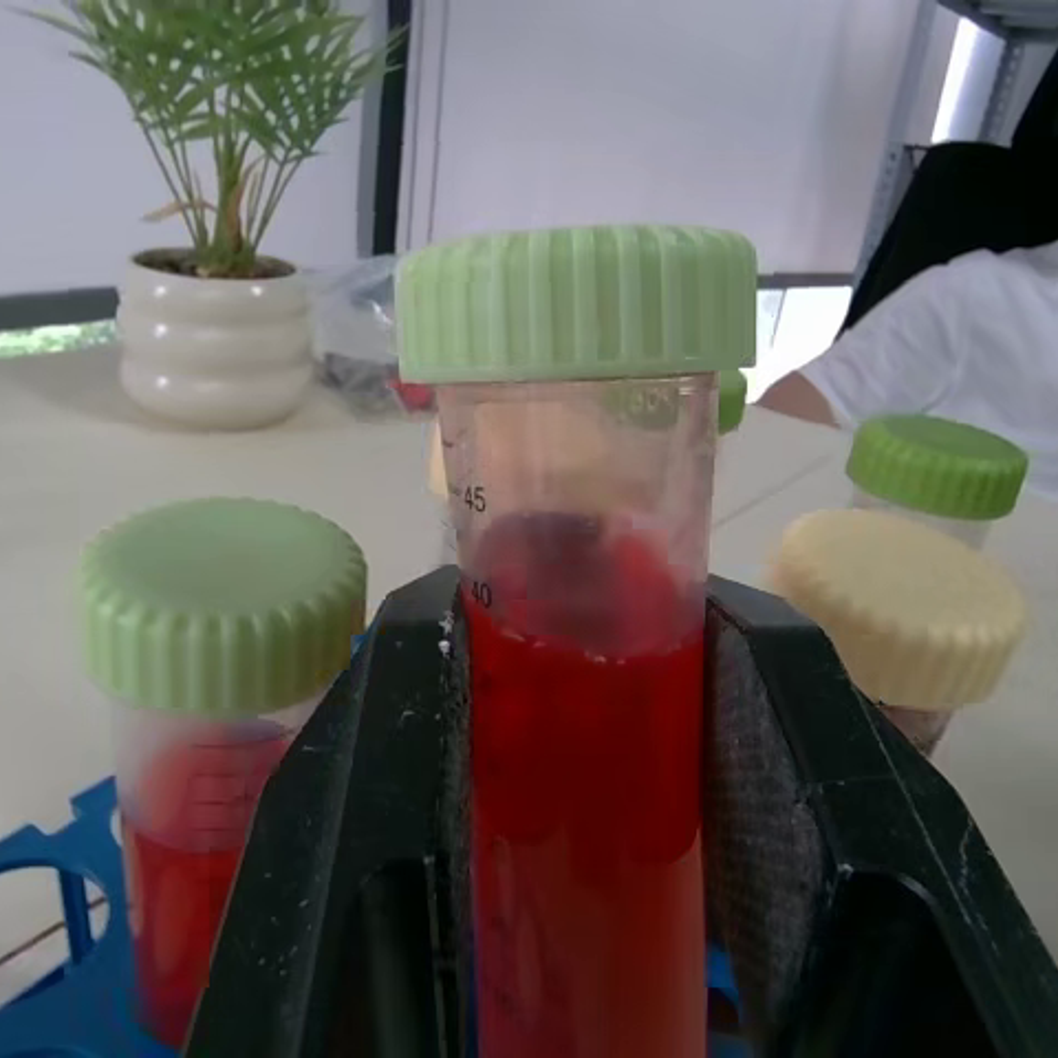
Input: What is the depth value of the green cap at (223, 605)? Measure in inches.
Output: roughly 3.6 inches
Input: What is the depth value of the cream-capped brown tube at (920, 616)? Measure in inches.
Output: roughly 4.7 inches
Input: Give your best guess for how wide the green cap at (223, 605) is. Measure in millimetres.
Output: roughly 30 millimetres
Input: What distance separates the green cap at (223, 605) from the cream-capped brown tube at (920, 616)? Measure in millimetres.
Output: roughly 91 millimetres
